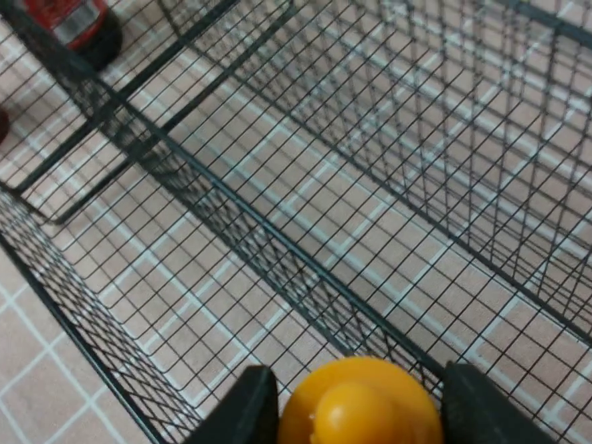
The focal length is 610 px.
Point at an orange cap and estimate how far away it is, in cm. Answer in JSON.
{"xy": [361, 432], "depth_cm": 8.9}
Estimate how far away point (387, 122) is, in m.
0.386
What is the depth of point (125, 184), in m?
0.414
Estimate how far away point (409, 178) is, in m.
0.363
